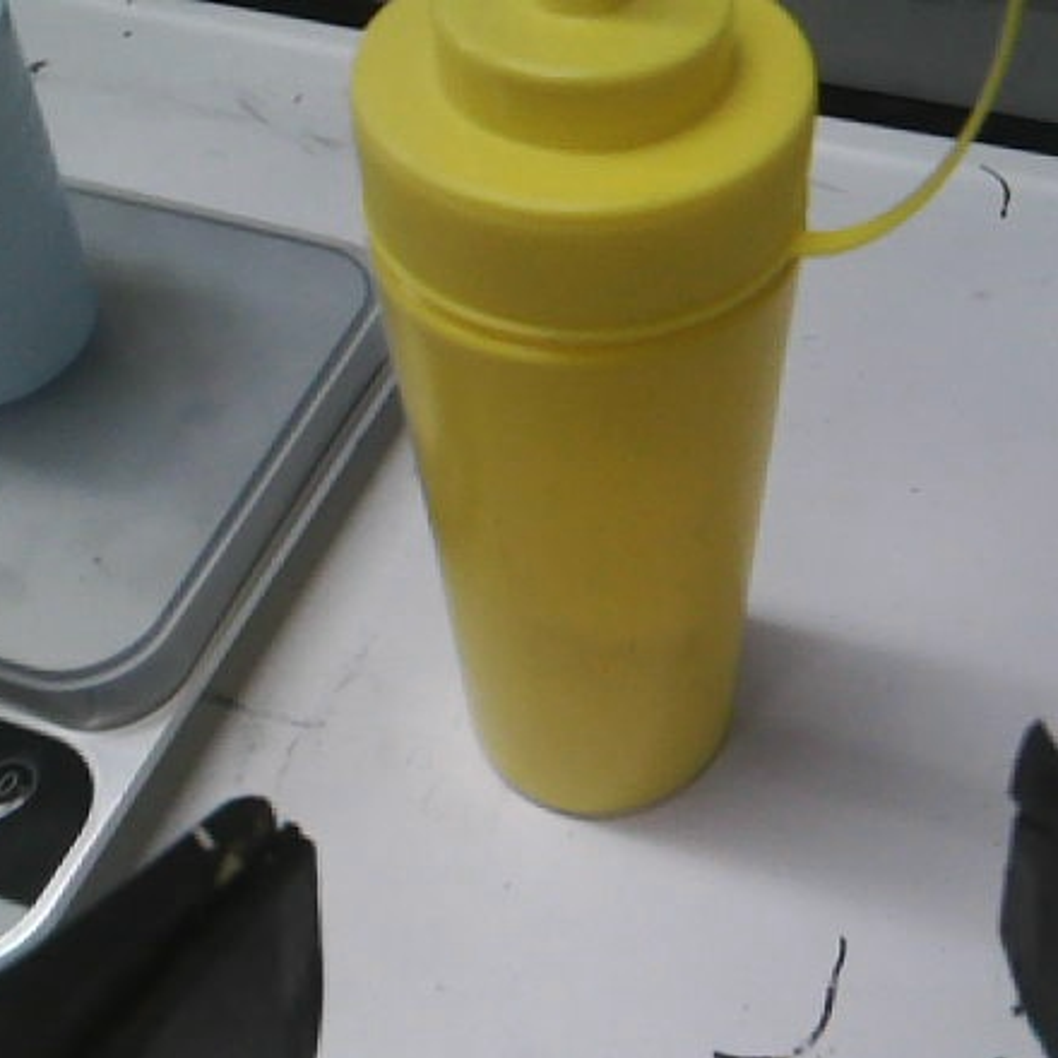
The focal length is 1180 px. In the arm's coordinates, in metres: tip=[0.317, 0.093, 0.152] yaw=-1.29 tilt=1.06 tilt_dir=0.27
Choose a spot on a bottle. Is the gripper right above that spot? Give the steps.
Bottle: at (585, 167)
Where the gripper would land: below the image
Gap right in the image ≈ -0.007 m
Gap up in the image ≈ 0.077 m
Image right, in the arm's axes = (cos(yaw), sin(yaw)) = (cos(-1.29), sin(-1.29)) = (0.277, -0.961)
Image up, in the arm's axes = (-sin(yaw), cos(yaw)) = (0.961, 0.277)
Move = gap right × image right + gap up × image up = -0.007 × (0.277, -0.961) + 0.077 × (0.961, 0.277) = (0.072, 0.028) m
Goal = tip + move = (0.317, 0.093) + (0.072, 0.028) = (0.389, 0.121) m
Length of the move = √(0.072² + 0.028²) = 0.077 m
Lined up (within 0.02 m)? 0.077 ≥ 0.02, so no
